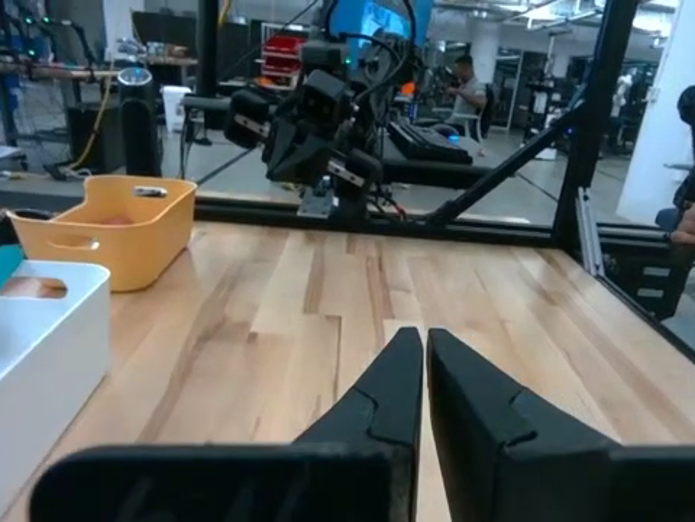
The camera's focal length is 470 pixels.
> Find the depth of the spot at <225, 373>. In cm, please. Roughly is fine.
Roughly 40 centimeters from the viewpoint.
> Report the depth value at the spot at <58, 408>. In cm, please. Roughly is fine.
Depth: 31 centimeters.
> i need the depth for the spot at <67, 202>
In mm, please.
3398 millimeters.
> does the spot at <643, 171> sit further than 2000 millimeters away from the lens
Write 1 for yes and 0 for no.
1
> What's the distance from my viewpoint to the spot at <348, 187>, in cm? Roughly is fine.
57 centimeters, roughly.
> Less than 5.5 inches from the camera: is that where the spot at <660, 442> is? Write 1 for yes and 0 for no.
0
